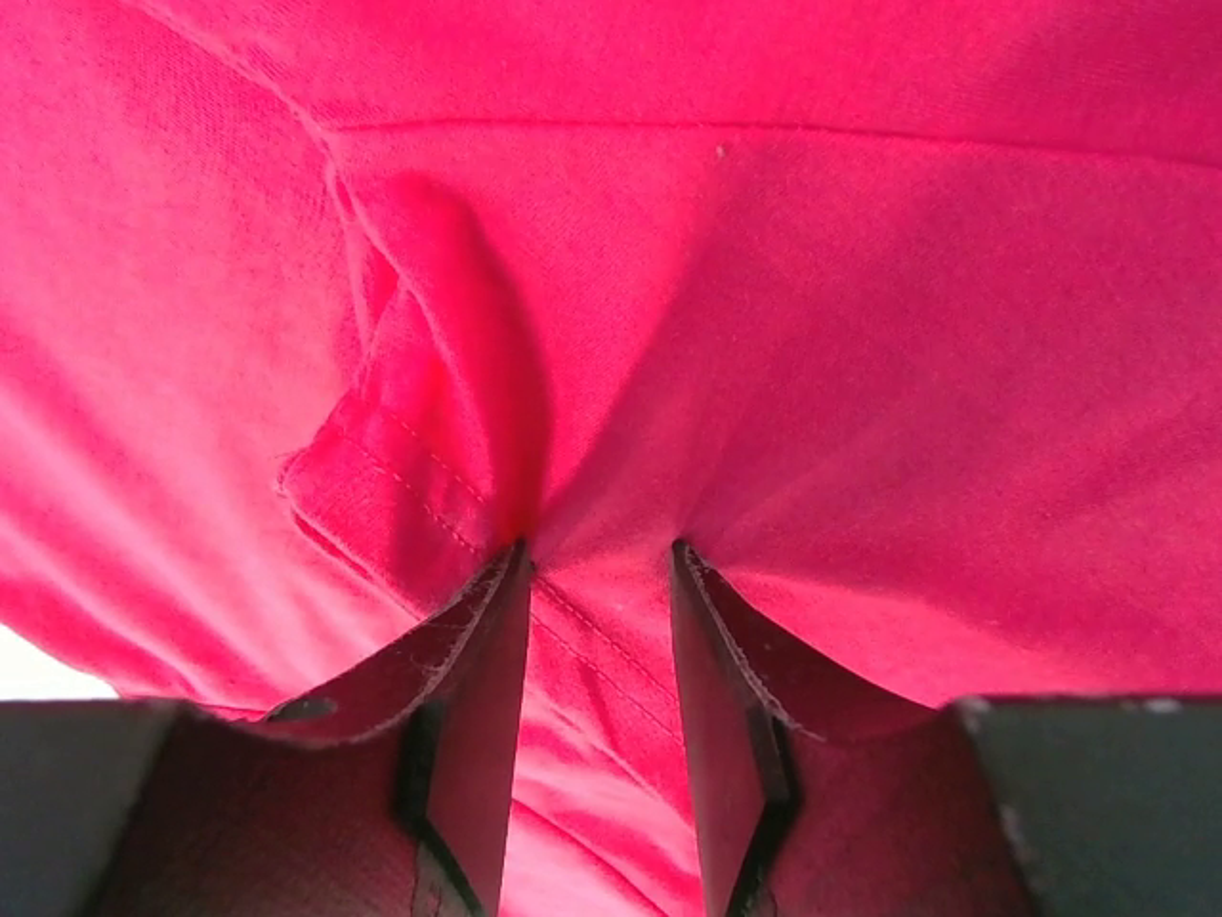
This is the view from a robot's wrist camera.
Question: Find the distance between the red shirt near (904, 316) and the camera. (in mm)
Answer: 110

